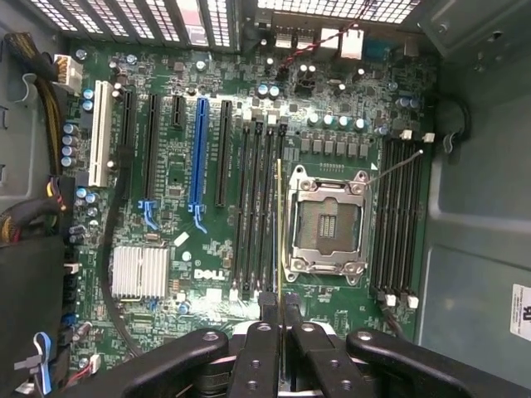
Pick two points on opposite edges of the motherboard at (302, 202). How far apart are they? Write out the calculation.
True size ≈ 30.4 cm
Edge pixels: (76, 204), (427, 202)
Apparent size = sqrt((427 - 76)^2 + (204 - 202)^2) = 351 px
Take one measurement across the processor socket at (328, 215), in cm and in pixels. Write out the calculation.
True size ≈ 8.4 cm
Edge pixels: (325, 274), (330, 179)
Apparent size = sqrt((330 - 325)^2 + (274 - 179)^2) = 95 px
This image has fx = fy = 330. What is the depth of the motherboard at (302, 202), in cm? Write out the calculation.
Depth = focal length * true size / apparent size = 330 * 30.4 / 351 = 28.6 cm
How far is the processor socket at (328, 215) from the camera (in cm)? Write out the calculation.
Depth = focal length * true size / apparent size = 330 * 8.4 / 95 = 29.2 cm
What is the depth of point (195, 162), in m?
0.276
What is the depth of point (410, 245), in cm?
29.3
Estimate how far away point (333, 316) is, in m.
0.294
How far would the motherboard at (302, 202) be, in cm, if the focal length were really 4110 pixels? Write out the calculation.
Depth = focal length * true size / apparent size = 4110 * 30.4 / 351 = 356.0 cm
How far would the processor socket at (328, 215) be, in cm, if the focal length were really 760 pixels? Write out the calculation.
Depth = focal length * true size / apparent size = 760 * 8.4 / 95 = 67.2 cm
